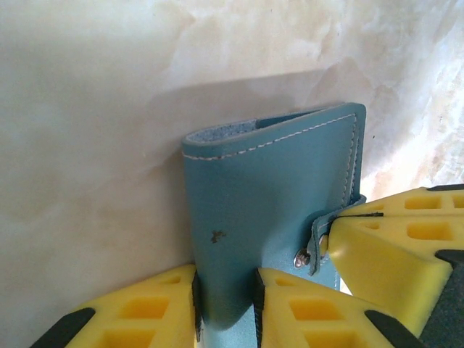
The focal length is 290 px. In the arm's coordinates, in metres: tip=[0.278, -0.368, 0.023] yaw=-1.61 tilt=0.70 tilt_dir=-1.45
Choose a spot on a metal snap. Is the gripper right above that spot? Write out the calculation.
Metal snap: at (301, 257)
Spot straight below the gripper: (229, 280)
Offset right in the picture: about 0.028 m
Offset up in the picture: about 0.001 m
Picture right, in the arm's axes = (cos(yaw), sin(yaw)) = (cos(-1.61), sin(-1.61)) = (-0.039, -0.999)
Picture up, in the arm's axes = (-sin(yaw), cos(yaw)) = (0.999, -0.039)
Move = offset right * picture right + offset up * picture up = 0.028 * (-0.039, -0.999) + 0.001 * (0.999, -0.039) = (0.000, -0.028) m
Target = tip + move = (0.278, -0.368) + (0.000, -0.028) = (0.278, -0.396) m
Distance to move = sqrt(0.000^2 + (-0.028)^2) = 0.028 m
Lined up (within 0.02 m)? 0.028 >= 0.02, so no
